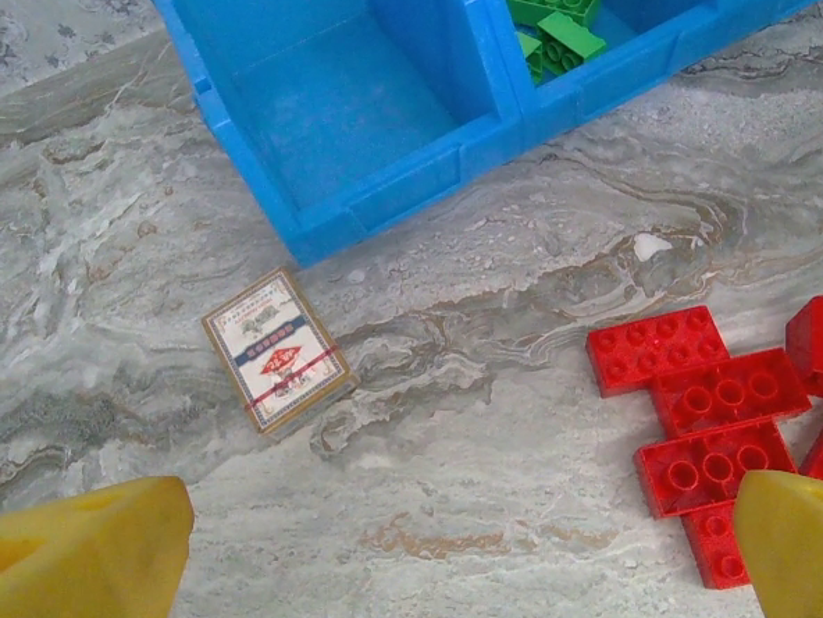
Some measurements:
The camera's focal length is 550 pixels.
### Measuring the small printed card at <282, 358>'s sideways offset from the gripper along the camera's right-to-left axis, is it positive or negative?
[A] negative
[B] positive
[B] positive

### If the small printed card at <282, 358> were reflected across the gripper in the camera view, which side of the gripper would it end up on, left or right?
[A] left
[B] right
[B] right

